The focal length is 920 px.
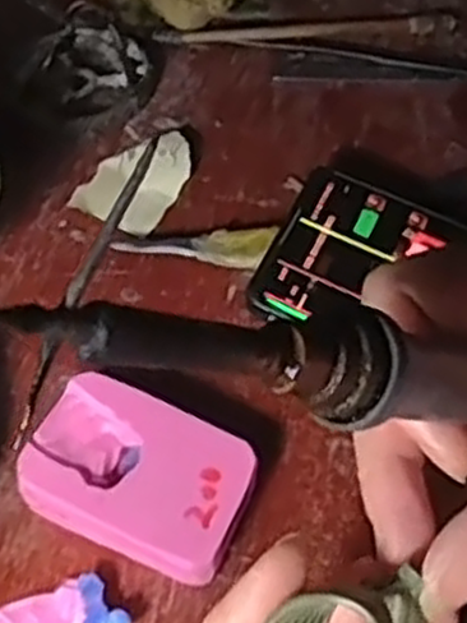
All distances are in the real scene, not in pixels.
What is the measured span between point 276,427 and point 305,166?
123 mm

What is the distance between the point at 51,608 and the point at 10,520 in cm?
3.5

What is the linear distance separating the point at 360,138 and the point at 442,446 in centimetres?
23.2

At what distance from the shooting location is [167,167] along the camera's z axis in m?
0.40

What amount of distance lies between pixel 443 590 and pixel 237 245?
0.634 ft

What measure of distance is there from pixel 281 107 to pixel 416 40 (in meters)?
0.09

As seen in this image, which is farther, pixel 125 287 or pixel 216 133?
pixel 216 133

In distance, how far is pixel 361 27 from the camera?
452mm

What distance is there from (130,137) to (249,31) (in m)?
0.09

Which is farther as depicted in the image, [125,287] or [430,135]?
[430,135]

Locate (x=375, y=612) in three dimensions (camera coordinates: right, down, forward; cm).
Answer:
(3.0, 6.1, 20.4)

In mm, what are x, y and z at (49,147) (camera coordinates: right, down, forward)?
(-83, -74, 410)

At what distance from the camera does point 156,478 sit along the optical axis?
1.037 ft

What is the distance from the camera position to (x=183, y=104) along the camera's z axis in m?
0.43

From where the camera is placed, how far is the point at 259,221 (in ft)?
1.28

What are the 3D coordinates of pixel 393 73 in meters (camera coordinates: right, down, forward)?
(0.080, -0.118, 0.443)

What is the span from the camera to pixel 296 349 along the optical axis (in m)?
0.16

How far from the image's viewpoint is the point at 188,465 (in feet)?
1.04

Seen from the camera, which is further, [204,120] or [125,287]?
[204,120]

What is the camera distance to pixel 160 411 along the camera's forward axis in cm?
32.4

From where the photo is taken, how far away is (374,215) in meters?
0.37
